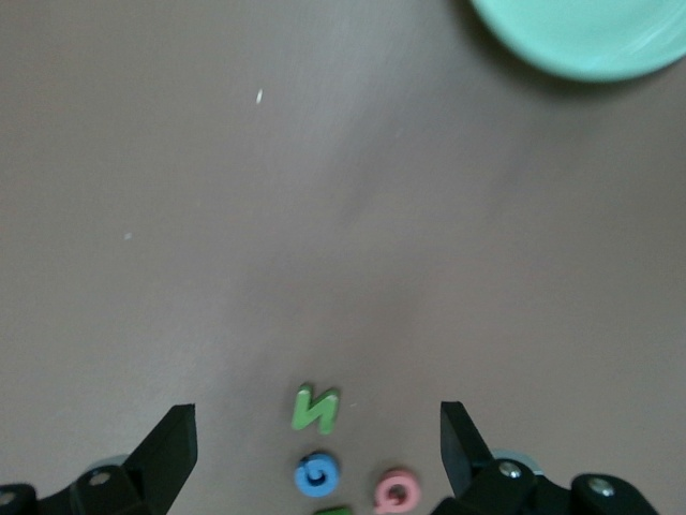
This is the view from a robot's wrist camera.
* **L/R of the green plate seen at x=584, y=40 w.r.t. gripper:** Right.
* **tool tip to the green letter seen at x=325, y=408:** 0.16 m.
* **forward distance from the gripper tips along the approach axis to the green plate:** 0.13 m.
